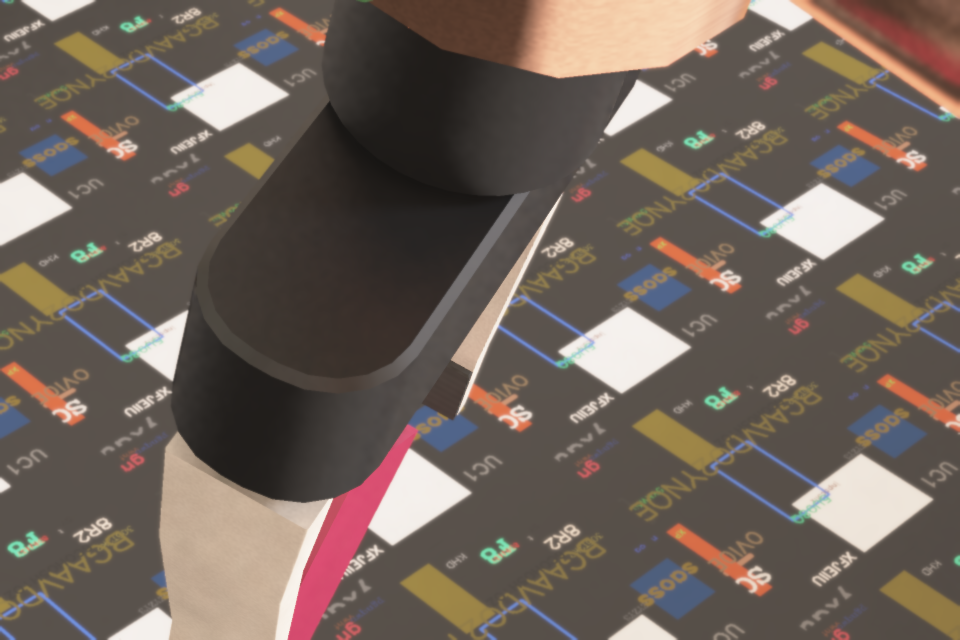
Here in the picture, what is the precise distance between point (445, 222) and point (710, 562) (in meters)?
1.68

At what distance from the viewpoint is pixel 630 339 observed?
2326 mm

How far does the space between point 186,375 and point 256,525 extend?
37 mm

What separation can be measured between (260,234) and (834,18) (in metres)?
0.17

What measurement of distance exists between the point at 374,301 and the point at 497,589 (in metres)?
1.66

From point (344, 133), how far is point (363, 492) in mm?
149

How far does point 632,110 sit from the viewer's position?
259.8cm

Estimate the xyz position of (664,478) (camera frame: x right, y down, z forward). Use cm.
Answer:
(15.4, 13.2, 218.8)

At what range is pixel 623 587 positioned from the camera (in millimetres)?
2090

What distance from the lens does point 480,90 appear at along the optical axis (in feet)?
1.43

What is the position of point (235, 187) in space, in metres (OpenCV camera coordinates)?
(-0.232, -0.126, 2.496)

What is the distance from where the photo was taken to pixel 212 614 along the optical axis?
526 mm

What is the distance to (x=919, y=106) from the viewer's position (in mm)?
2607

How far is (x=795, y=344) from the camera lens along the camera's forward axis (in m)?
2.32

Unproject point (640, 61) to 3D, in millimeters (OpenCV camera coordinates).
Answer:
(25, -41, 414)

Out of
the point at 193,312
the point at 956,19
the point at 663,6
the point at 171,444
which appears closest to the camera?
the point at 956,19

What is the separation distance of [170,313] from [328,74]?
74.96 inches

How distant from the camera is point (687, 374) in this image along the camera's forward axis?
2290 mm

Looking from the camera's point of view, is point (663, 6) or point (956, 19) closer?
point (956, 19)

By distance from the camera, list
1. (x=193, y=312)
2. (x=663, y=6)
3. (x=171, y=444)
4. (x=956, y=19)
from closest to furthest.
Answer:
(x=956, y=19), (x=663, y=6), (x=193, y=312), (x=171, y=444)

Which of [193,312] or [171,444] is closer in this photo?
[193,312]

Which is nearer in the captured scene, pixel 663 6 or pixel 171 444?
pixel 663 6

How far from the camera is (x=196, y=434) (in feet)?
1.50
